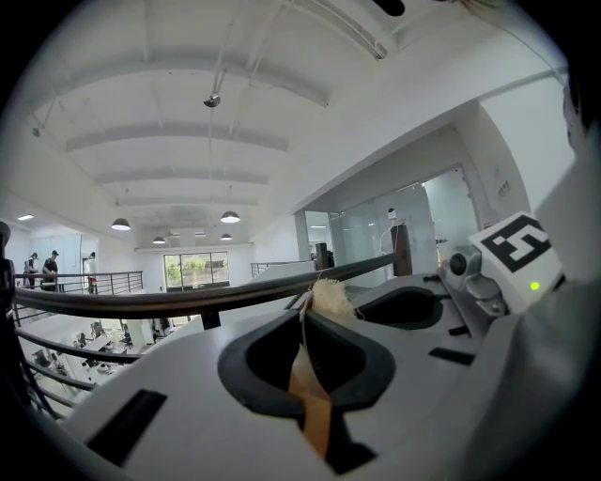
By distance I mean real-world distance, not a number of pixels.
Question: Between point (361,187) and point (225,268), how far is it?
Answer: Close to 6.98m.

Question: Hey, which is nearer the camera, point (361,187) or point (245,213)?
Answer: The closer one is point (361,187).

Question: depth from camera for point (234,274)
Answer: Maybe 6.60m.

Question: As seen in the photo, which lies farther from the camera: point (225,268) or point (304,185)?
Answer: The more distant is point (225,268).

Question: please estimate depth for point (281,128)
Answer: Roughly 2.69m from the viewpoint.

